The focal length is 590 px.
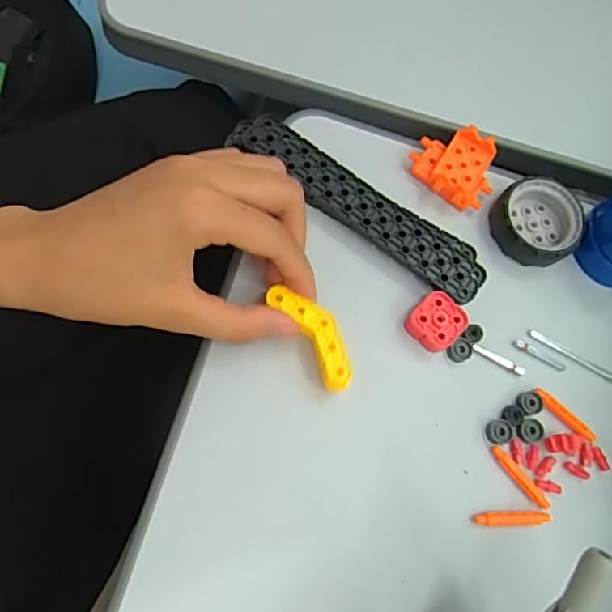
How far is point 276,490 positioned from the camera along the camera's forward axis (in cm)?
28.3

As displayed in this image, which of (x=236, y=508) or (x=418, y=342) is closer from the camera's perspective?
(x=236, y=508)

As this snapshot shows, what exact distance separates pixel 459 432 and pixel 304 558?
0.320 feet

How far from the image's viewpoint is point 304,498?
283mm

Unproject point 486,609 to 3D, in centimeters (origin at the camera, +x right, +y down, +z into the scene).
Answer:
(8.3, 14.0, 27.1)

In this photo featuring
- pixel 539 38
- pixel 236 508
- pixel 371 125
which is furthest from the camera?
pixel 539 38

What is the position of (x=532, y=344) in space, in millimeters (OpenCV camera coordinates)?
(122, 21, 318)

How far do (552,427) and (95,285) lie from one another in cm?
23.3

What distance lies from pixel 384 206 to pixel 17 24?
51.2cm

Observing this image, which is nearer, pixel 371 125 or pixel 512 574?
pixel 512 574

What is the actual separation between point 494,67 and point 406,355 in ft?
1.20

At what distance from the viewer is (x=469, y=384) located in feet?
1.00

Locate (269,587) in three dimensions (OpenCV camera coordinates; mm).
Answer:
(-16, 127, 266)

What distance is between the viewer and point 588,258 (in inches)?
13.15

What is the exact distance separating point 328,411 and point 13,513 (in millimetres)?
253

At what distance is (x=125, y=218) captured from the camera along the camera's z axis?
0.24 meters

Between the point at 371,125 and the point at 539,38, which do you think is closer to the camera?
the point at 371,125

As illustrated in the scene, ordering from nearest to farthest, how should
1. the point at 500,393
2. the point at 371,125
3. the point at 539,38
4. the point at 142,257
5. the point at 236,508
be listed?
1. the point at 142,257
2. the point at 236,508
3. the point at 500,393
4. the point at 371,125
5. the point at 539,38

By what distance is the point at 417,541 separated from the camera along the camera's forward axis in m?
0.28

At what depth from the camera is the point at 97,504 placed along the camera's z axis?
0.41m

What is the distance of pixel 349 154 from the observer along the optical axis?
0.34 metres

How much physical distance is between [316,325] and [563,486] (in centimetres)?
14.7

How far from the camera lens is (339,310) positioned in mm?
315
